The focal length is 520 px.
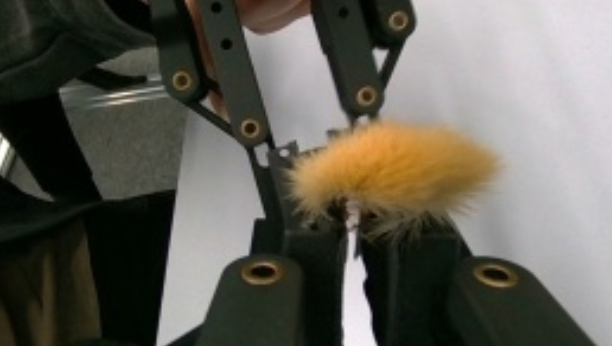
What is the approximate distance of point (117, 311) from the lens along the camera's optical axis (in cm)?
41.4

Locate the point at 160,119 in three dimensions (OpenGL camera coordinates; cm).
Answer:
(-34.0, 12.5, -119.0)

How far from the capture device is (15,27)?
240 mm

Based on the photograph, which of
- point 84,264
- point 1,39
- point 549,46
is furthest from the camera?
point 84,264

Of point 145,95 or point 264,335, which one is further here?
point 145,95

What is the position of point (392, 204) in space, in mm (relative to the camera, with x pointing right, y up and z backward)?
(14, -5, -82)

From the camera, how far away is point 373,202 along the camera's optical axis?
3.28 inches

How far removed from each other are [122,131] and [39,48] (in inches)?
39.35

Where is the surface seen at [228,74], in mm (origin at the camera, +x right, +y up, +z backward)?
(-21, 27, -142)

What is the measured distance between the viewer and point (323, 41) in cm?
14.8

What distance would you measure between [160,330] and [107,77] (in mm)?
1101

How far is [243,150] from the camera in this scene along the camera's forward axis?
33.3 centimetres

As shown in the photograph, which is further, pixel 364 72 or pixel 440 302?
pixel 364 72

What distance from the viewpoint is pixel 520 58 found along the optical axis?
327 mm

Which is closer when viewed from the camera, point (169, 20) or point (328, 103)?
point (169, 20)

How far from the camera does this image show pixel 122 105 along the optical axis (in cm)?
124.7

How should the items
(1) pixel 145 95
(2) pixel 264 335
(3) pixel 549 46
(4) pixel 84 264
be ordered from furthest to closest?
(1) pixel 145 95 > (4) pixel 84 264 > (3) pixel 549 46 > (2) pixel 264 335

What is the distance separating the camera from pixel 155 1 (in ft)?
0.451

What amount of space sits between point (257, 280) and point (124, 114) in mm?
1243

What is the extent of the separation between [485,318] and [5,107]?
1.687 ft

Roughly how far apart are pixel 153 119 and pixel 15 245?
2.770 ft

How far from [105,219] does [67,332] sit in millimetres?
107

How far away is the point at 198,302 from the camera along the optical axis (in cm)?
28.0
